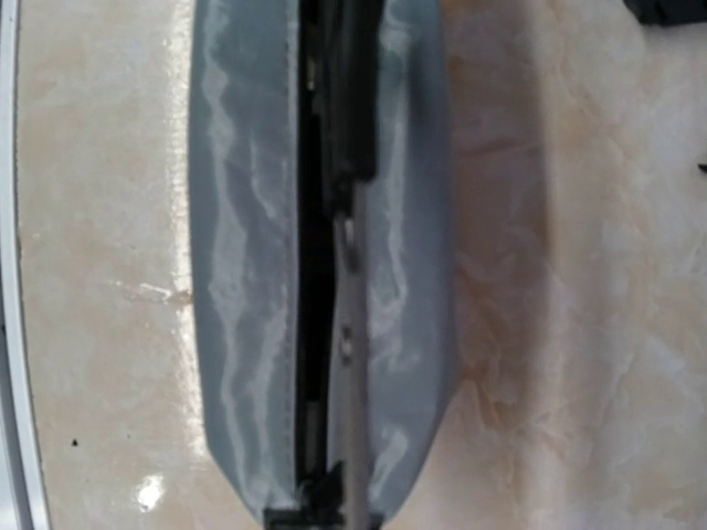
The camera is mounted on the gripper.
Q1. Taking pixel (266, 432) as the closer one, how much farther is pixel (20, 384)? Roughly is fine. Reply in plain English.
A1. Pixel (20, 384) sits 11cm further back.

Q2. Taking pixel (307, 409) as the closer one, how much farther is pixel (35, 314)? Roughly is fine. Reply in plain English.
A2. Pixel (35, 314) sits 11cm further back.

Q3. How far do you reckon pixel (460, 50) is from pixel (35, 314)? Roughly is fine. Reply in plain English.
A3. Straight line: 23cm.

Q4. Depth to pixel (460, 50), please. Roughly is fine. Reply in plain English.
A4. It's roughly 23cm from the lens.

Q5. the depth at pixel (156, 294)? Roughly is fine. Reply in plain English.
A5. Roughly 24cm.

Q6. Between pixel (49, 159) and pixel (20, 384), what's the distance? Roughly is fine. Reply in plain English.
A6. Best guess: 11cm.

Q7. From the camera, how far is pixel (49, 159)? Roughly is fine. Reply in plain English.
A7. I'd say 24cm.

